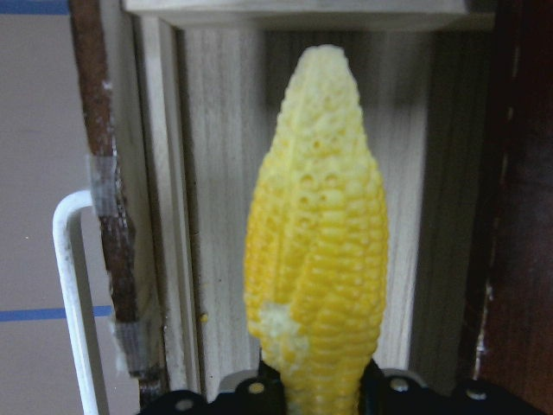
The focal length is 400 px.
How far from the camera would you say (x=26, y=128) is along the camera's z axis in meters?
0.296

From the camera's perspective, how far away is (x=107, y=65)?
0.395 ft

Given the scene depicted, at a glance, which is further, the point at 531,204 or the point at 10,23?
the point at 10,23

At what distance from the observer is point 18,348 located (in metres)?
0.345

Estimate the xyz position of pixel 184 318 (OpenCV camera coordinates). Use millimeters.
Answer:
(-45, 52, 190)

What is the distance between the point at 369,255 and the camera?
4.51 inches

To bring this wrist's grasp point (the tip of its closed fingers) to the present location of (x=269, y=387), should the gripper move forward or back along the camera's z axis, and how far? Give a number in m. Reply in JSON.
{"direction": "back", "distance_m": 0.047}

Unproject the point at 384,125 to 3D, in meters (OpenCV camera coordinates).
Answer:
(0.054, -0.043, 0.205)

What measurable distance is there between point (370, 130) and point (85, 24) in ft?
0.448

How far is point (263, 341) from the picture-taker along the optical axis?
0.124 m

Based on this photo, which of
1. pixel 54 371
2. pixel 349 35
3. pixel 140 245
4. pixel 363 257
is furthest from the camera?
pixel 54 371

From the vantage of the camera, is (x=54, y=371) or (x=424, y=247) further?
(x=54, y=371)

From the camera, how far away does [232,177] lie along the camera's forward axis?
8.14 inches

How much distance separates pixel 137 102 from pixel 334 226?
89 mm

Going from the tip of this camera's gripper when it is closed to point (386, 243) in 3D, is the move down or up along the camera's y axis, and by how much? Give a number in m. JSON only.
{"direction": "up", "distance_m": 0.047}

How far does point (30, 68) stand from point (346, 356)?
29.6cm

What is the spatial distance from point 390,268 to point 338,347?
0.121 metres

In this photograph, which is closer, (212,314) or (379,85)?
(379,85)

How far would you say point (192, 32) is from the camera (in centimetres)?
18.5

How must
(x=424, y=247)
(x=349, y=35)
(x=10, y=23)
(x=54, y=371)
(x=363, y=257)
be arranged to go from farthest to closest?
(x=54, y=371), (x=10, y=23), (x=424, y=247), (x=349, y=35), (x=363, y=257)

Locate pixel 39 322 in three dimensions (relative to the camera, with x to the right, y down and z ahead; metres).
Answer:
(-0.204, 0.097, 0.340)

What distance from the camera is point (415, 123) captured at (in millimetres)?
206

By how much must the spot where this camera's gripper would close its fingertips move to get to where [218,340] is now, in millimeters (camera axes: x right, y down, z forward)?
(-48, 19, 72)

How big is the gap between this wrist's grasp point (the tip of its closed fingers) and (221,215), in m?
0.086

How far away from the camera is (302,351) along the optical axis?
0.117 m

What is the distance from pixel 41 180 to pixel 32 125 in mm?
41

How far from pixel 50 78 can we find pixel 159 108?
0.186m
